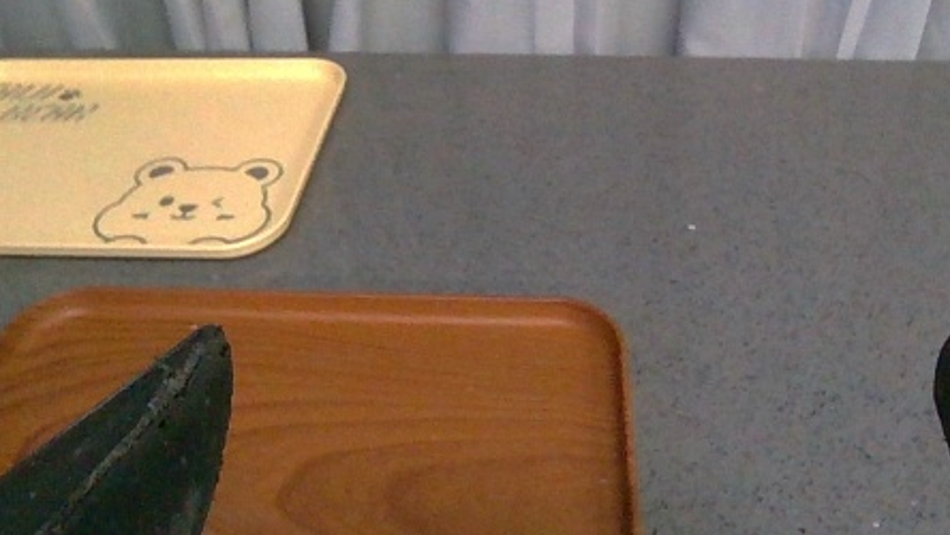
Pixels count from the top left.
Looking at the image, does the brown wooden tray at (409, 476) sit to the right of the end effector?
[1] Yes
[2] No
2
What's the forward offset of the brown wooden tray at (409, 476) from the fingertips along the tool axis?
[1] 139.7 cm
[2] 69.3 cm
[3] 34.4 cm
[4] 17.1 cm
4
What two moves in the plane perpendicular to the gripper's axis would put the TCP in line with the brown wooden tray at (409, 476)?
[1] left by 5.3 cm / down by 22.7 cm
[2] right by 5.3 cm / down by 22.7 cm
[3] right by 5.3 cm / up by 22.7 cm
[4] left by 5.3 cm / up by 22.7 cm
1
